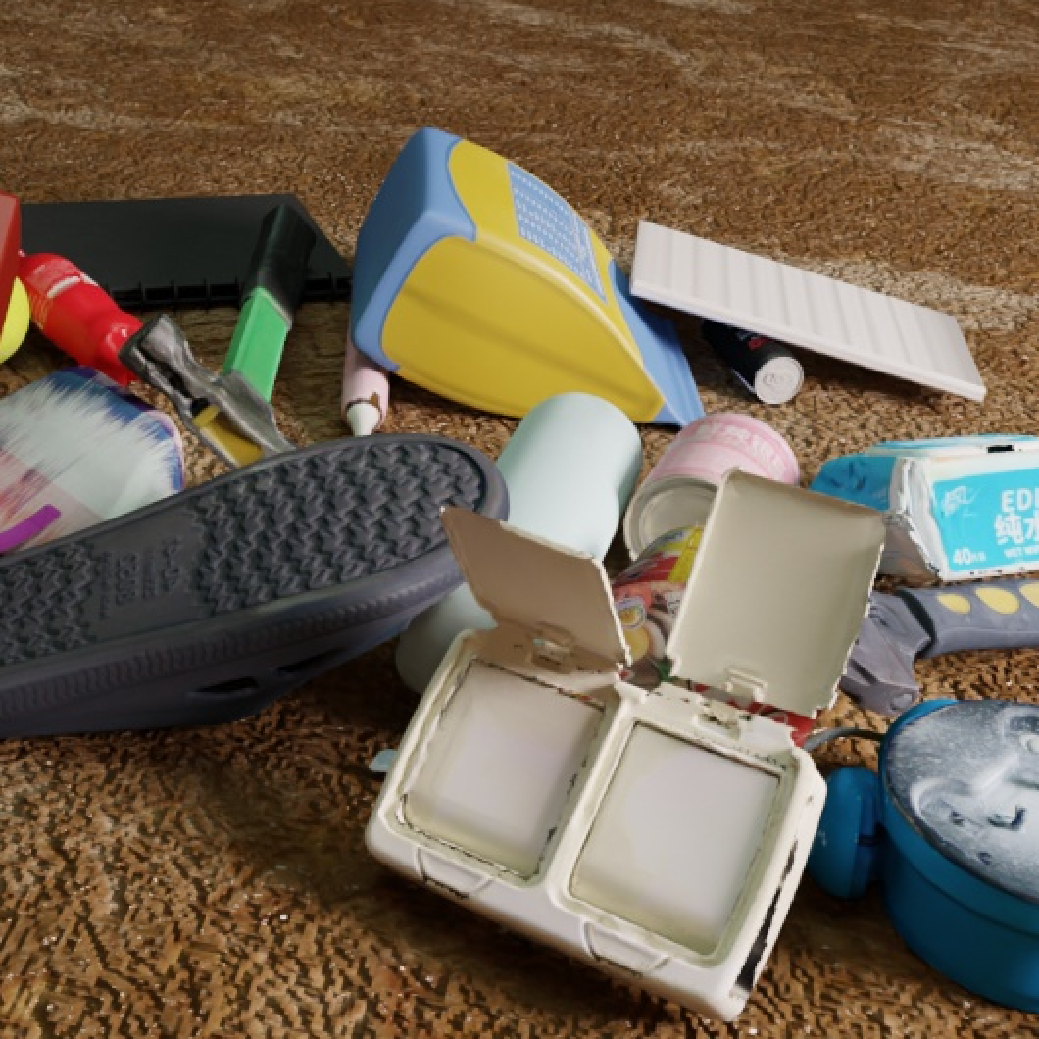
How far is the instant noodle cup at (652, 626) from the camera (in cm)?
72.8
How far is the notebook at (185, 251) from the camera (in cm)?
115.9
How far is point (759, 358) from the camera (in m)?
1.043
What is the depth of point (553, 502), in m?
0.778
